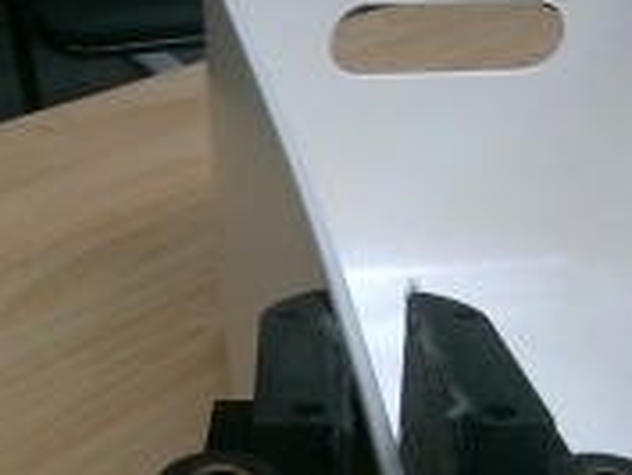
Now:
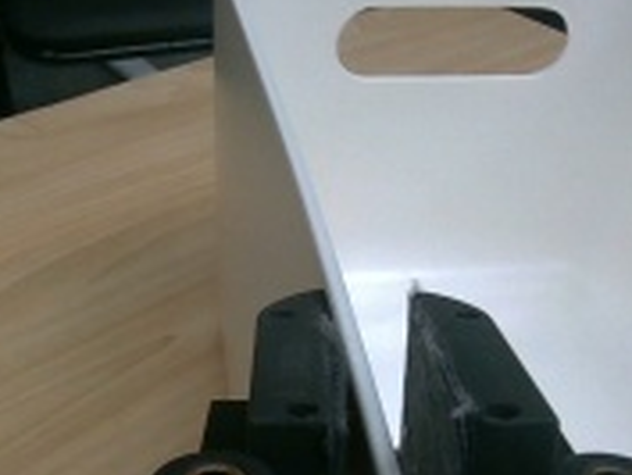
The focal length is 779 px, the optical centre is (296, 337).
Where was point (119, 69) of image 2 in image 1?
[145, 63]
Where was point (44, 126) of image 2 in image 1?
[75, 119]
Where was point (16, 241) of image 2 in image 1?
[48, 232]
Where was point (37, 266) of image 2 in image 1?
[69, 257]
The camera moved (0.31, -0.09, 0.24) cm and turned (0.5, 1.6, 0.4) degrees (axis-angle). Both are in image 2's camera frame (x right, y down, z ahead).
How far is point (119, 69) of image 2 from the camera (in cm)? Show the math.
Match in image 1: (145, 63)
Lens distortion: small
Corrected for the turn = (145, 63) rotated by (-0.5, -1.6, -0.4) degrees = (121, 70)
Shift in x = 121 − 119 = 2 px, too small to triangulate
Depth by eye ≈ 166.6 cm
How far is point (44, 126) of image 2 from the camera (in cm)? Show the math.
Match in image 1: (75, 119)
Lens distortion: small
Corrected for the turn = (75, 119) rotated by (-0.5, -1.6, -0.4) degrees = (50, 126)
Shift in x = 50 − 44 = 6 px, too small to triangulate
Depth by eye ≈ 40.8 cm
